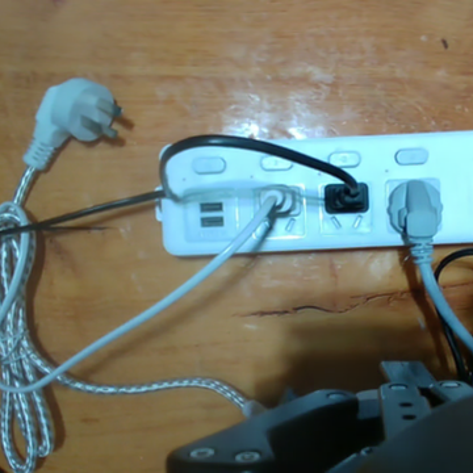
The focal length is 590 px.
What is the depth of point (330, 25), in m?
0.402
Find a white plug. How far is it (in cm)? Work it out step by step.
Location: (78, 112)
Edges: (33, 134), (113, 99)
Size in pixels = sqrt((113 - 33)^2 + (134 - 99)^2) = 87 px
Real size: about 5.5 cm
Distance from the camera = focal length * real size / size in pixels = 590 * 5.5 / 87 = 37.3 cm
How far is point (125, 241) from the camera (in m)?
0.397
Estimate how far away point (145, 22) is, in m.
0.400
